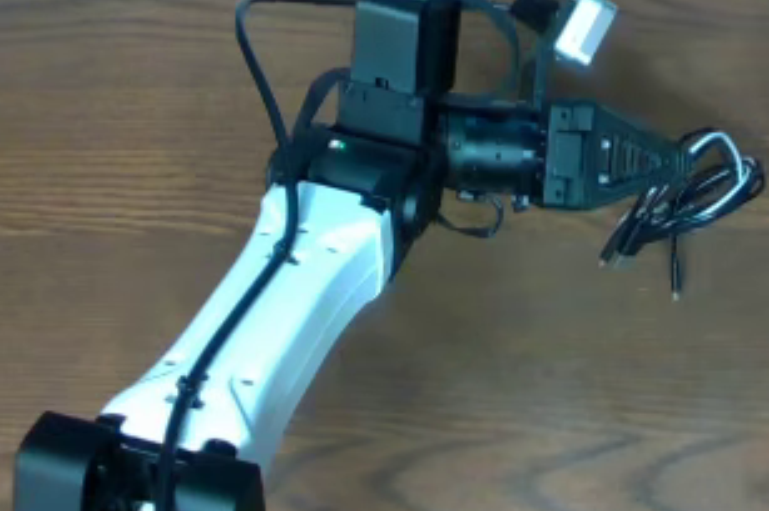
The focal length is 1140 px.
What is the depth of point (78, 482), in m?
0.439
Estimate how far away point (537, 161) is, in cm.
67.5
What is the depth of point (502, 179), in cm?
67.9
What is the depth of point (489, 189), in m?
0.687
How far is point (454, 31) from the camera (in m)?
0.639
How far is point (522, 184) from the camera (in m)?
0.684
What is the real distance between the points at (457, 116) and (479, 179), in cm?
3.9
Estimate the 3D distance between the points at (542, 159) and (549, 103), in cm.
3.4
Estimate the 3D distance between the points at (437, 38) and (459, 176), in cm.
8.4
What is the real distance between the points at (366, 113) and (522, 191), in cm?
10.8
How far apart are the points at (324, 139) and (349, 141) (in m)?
0.013
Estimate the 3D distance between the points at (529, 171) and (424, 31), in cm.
10.6
